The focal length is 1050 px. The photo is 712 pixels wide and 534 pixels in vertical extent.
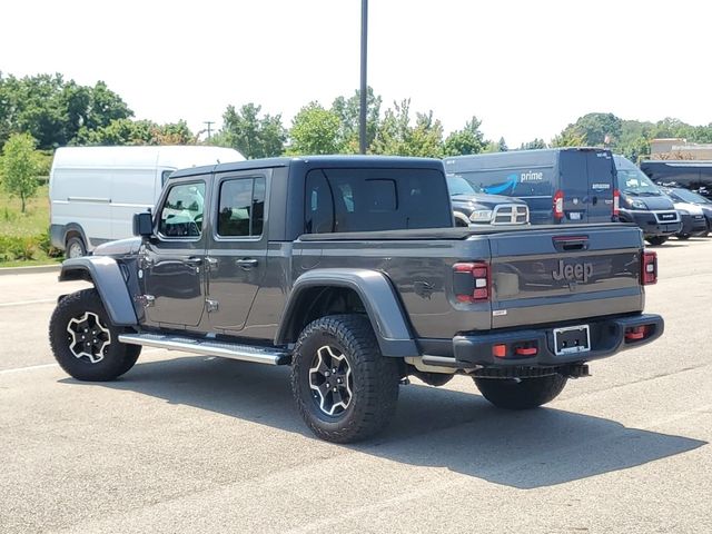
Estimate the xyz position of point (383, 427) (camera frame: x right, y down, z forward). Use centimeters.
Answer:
(17, 102, 666)

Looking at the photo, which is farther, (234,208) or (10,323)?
(10,323)

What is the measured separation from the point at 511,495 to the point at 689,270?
14.5m

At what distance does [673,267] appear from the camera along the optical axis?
19.8m

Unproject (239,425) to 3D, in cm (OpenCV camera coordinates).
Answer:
(-82, 111, 737)

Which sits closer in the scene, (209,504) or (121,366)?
(209,504)

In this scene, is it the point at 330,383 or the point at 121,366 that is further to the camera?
the point at 121,366

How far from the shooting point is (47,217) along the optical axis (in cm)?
4303

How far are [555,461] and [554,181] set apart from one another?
51.9ft

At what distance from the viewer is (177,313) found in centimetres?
841

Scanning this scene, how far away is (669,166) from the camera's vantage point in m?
35.5

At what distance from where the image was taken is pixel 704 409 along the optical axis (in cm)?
772

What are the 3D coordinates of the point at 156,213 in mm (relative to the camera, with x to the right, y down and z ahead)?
(-1685, -455, 8859)

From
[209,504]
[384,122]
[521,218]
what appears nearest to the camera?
[209,504]

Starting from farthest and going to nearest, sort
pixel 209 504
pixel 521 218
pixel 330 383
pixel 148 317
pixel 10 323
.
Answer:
pixel 521 218, pixel 10 323, pixel 148 317, pixel 330 383, pixel 209 504

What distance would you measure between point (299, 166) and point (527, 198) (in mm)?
15132

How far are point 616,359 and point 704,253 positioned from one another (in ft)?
49.0

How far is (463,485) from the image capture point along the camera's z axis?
5.80 m

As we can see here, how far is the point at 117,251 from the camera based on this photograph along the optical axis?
29.9ft

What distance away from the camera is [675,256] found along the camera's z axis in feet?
74.9

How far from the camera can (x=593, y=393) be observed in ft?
27.6

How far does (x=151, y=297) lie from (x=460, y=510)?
414 cm

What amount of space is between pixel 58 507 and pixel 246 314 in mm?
2541
